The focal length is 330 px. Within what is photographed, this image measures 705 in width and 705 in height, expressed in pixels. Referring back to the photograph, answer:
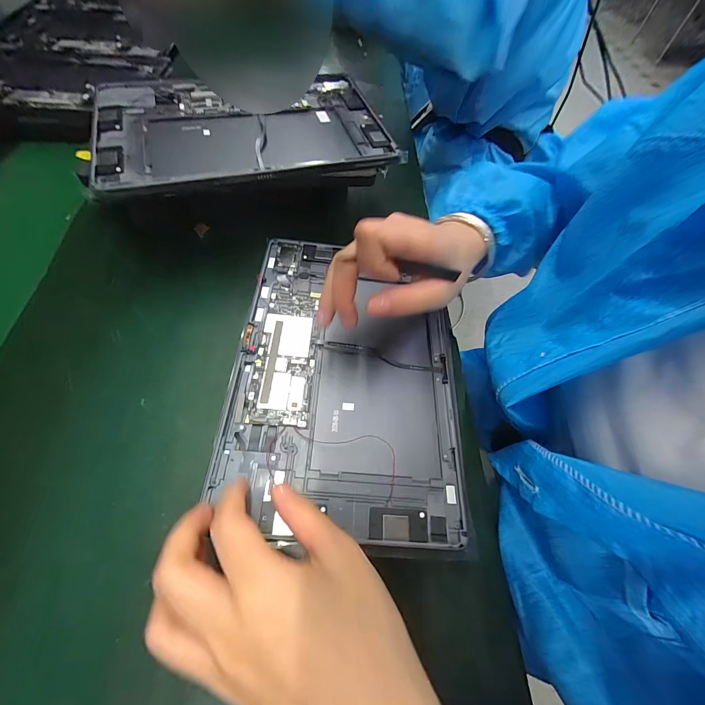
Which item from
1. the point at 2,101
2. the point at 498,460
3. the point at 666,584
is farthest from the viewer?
the point at 2,101

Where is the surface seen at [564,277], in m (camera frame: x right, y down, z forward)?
(0.159, -0.056, 0.250)

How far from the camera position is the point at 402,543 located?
20.2 cm

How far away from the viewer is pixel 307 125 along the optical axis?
338mm

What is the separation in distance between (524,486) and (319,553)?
0.150 m

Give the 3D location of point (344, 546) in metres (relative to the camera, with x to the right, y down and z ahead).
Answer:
(-0.004, 0.098, 0.167)

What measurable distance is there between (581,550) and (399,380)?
0.515ft

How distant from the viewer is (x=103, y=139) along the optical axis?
0.922ft

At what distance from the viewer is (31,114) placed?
0.431m

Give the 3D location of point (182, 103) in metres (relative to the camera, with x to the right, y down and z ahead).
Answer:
(-0.163, -0.238, 0.318)

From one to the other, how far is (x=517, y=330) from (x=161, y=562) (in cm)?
28.6

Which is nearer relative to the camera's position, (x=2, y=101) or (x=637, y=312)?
(x=637, y=312)

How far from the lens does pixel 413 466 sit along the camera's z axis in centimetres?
24.5

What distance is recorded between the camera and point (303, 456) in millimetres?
227

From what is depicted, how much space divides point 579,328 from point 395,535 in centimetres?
18.7

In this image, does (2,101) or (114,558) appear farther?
(2,101)

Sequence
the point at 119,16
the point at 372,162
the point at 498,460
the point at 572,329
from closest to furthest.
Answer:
the point at 572,329 < the point at 498,460 < the point at 372,162 < the point at 119,16

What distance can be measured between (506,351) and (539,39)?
599mm

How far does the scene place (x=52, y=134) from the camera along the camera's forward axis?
43.0 cm

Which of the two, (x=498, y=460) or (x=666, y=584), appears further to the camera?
(x=498, y=460)

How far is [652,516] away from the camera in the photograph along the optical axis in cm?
15.2

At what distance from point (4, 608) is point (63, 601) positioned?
3.1 cm

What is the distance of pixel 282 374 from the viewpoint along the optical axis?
254 mm
